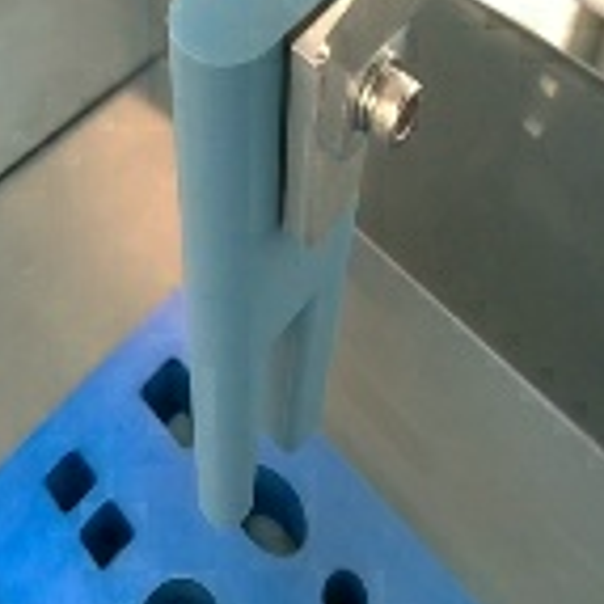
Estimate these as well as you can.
What depth does the camera see pixel (314,310) at, in cm? Leave out the unit. 18.7
What's the camera's distance to pixel (521,416), in cm? Leave out the unit. 44.0
Is the camera more than 72 cm away from pixel (23,572)? True or false? False.
